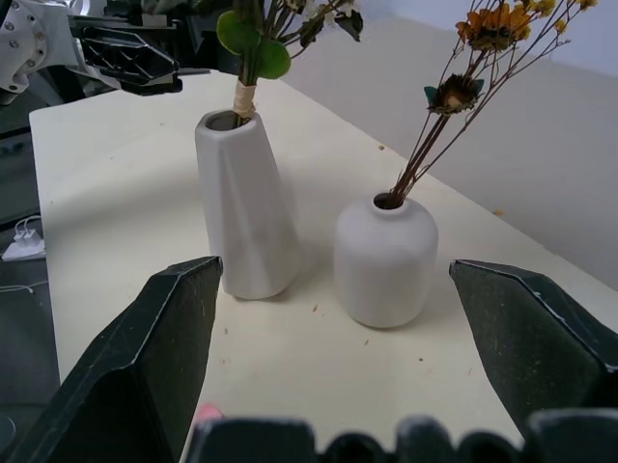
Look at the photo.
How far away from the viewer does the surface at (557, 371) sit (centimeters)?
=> 6.4 centimeters
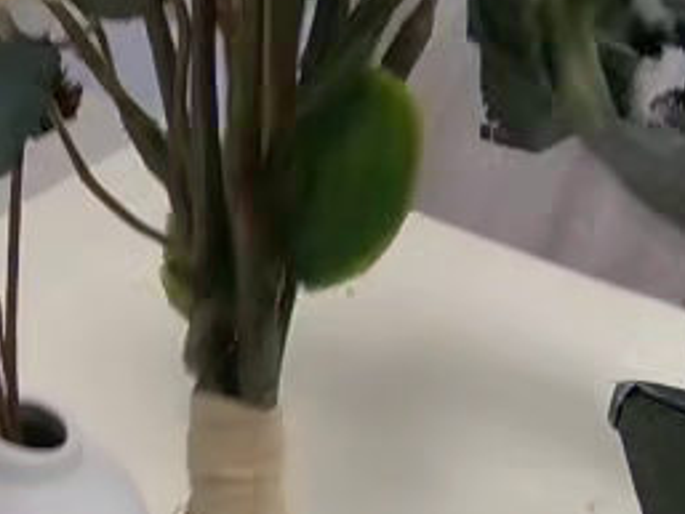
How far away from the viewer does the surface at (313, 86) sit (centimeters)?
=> 11.9 centimeters
